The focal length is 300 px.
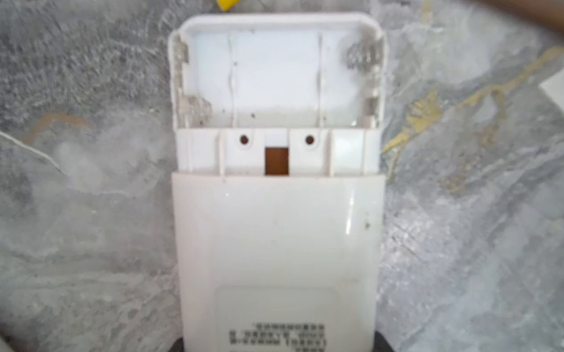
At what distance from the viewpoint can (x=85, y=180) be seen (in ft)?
0.29

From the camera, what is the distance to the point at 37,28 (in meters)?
0.08

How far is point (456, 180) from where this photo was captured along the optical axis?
0.288 feet

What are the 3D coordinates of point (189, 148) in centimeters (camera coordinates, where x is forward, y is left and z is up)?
(7.3, 2.2, 0.6)

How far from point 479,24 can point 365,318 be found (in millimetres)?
78

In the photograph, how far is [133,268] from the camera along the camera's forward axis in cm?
9.4

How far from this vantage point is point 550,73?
8.2cm

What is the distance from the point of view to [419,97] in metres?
0.08

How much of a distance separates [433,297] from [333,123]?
0.06m

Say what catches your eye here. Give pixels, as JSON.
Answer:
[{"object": "remote", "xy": [277, 237]}]

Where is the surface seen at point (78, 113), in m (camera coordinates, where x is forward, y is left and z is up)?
(0.085, 0.058, 0.017)

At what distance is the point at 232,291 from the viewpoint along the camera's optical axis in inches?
2.98

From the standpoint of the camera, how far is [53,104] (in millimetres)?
85

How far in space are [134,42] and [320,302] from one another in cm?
8.1

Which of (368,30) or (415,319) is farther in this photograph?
(415,319)
